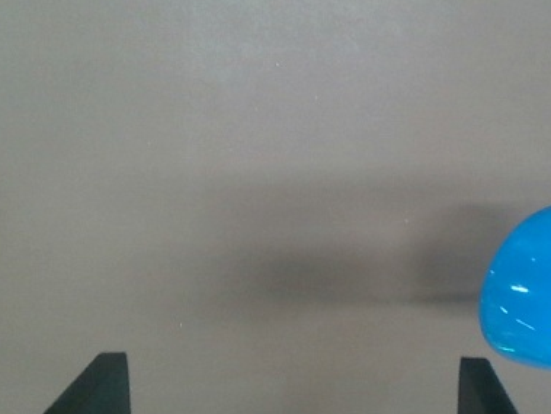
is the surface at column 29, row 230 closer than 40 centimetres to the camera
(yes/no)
No
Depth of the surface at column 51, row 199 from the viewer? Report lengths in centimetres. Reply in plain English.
The distance between the lens and the surface at column 51, row 199 is 58.9 centimetres.
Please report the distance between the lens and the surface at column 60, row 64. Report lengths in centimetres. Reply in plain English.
The surface at column 60, row 64 has a depth from the camera of 55.8 centimetres.
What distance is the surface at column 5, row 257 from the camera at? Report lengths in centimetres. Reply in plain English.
Relative to the camera, the surface at column 5, row 257 sits at a depth of 60.6 centimetres.
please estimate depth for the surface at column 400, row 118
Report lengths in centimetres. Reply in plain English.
The camera sees the surface at column 400, row 118 at a depth of 54.4 centimetres.
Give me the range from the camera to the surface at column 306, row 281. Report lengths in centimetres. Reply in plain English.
In this image, the depth of the surface at column 306, row 281 is roughly 58.8 centimetres.
